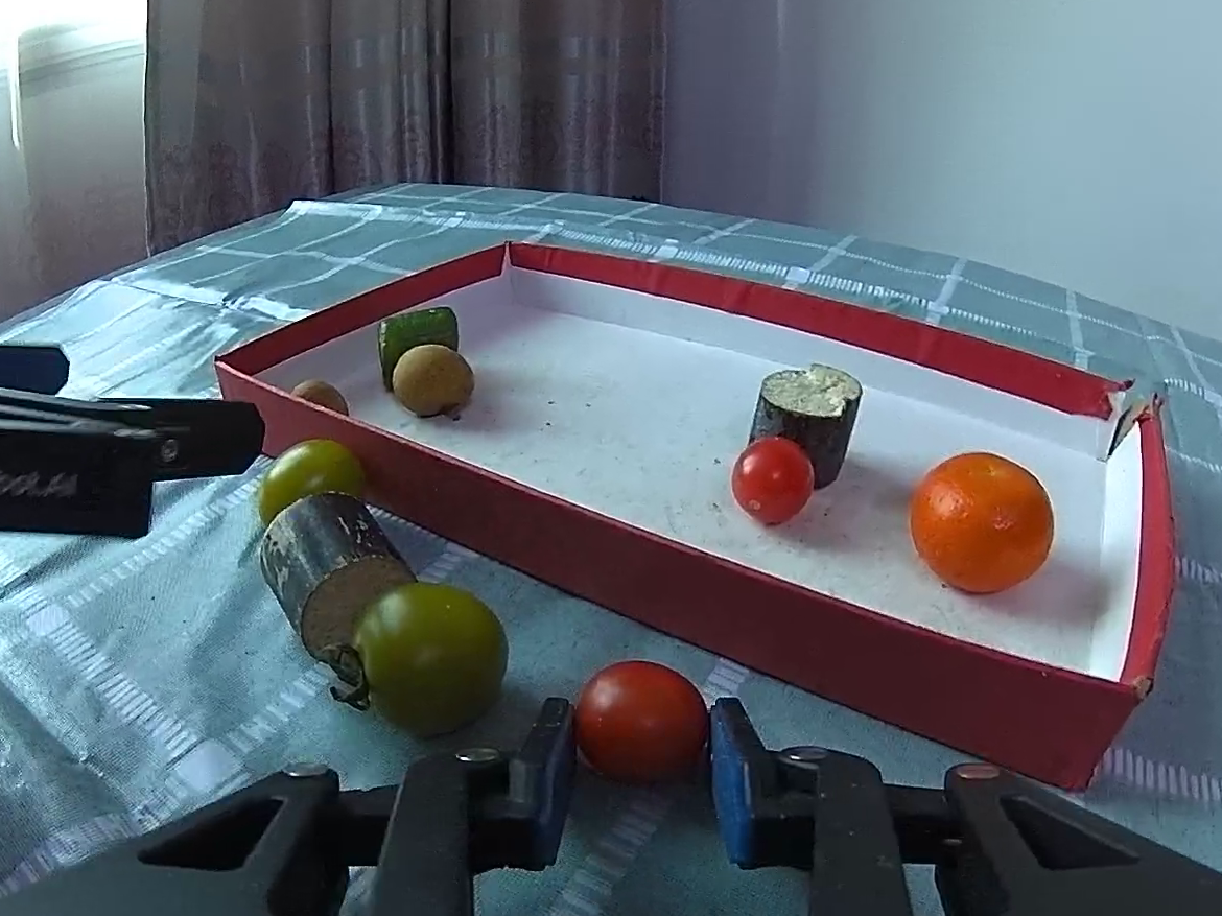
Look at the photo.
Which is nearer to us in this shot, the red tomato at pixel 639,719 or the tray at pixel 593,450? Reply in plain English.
In the depth comparison of the red tomato at pixel 639,719 and the tray at pixel 593,450, the closer one is the red tomato.

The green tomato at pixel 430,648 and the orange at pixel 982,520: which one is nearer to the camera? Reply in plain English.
Depth-wise, of the green tomato at pixel 430,648 and the orange at pixel 982,520, the nearer is the green tomato.

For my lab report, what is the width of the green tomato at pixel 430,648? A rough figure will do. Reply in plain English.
The span of the green tomato at pixel 430,648 from edge to edge is 0.03 metres.

